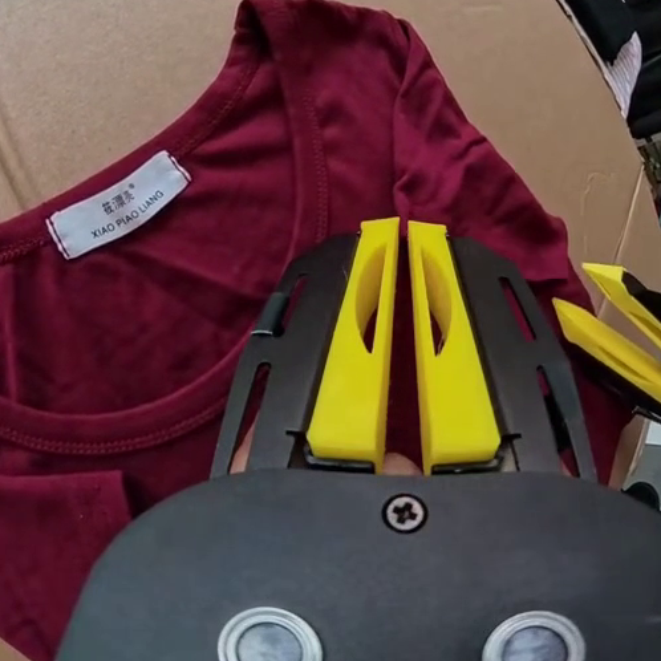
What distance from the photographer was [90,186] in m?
0.179

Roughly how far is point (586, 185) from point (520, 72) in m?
0.191

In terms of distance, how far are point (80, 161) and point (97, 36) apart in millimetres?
89

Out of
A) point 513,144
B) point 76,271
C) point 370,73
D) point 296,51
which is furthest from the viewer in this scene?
point 513,144

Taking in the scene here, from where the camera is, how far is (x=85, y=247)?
0.595ft

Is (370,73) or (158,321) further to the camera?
(370,73)

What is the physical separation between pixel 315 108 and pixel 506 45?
331 millimetres

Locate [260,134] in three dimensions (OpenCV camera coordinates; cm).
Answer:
(-5.0, -12.4, 22.0)

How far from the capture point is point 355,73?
0.246 metres

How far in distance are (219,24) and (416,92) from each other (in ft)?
0.557

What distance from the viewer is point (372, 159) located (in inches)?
10.10

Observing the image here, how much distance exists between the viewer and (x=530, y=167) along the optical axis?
35.7 cm

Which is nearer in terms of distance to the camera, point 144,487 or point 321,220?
point 144,487

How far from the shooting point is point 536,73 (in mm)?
374

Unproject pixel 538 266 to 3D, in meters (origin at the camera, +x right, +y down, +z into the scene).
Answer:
(0.196, -0.053, 0.315)

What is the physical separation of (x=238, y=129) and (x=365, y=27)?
15.2 centimetres

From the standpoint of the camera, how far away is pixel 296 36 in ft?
0.690

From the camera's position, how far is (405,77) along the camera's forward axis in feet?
0.846

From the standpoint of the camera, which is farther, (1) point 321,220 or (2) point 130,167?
(1) point 321,220

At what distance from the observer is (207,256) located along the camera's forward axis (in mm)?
212

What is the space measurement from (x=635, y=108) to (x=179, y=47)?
2349 mm

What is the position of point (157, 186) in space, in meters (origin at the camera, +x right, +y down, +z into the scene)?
(-0.103, -0.076, 0.194)

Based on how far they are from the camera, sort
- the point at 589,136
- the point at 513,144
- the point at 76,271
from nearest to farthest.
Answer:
1. the point at 76,271
2. the point at 513,144
3. the point at 589,136
